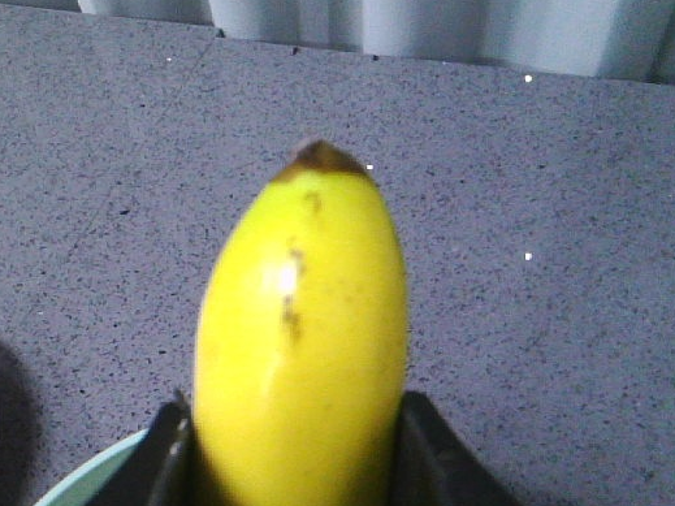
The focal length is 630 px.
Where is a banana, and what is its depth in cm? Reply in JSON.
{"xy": [298, 388], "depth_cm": 8.7}
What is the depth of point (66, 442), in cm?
32.7
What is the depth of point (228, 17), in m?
0.528
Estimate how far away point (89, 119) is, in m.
0.490
